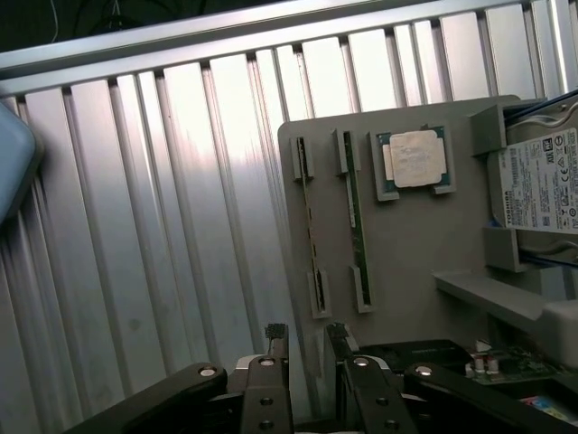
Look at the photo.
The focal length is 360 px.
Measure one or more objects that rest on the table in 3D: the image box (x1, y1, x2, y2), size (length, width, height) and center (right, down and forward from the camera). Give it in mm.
gray plastic holder: [482, 227, 529, 273], [34, 12, 45], [166, 25, 284] mm

